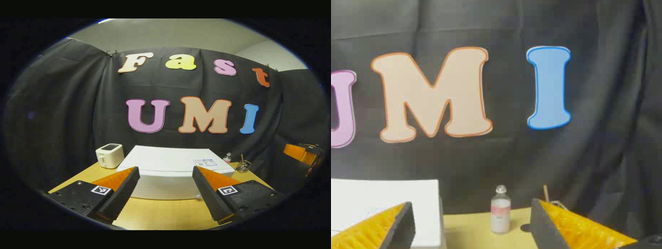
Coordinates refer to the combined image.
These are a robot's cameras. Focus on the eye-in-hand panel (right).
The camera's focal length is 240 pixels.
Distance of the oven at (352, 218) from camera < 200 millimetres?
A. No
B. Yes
A. No
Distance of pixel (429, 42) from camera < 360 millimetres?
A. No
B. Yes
A. No
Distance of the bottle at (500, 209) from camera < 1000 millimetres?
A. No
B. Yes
B. Yes
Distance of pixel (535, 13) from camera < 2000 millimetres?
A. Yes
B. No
A. Yes
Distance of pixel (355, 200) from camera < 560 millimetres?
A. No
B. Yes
B. Yes
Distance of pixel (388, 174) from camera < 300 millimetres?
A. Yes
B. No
B. No
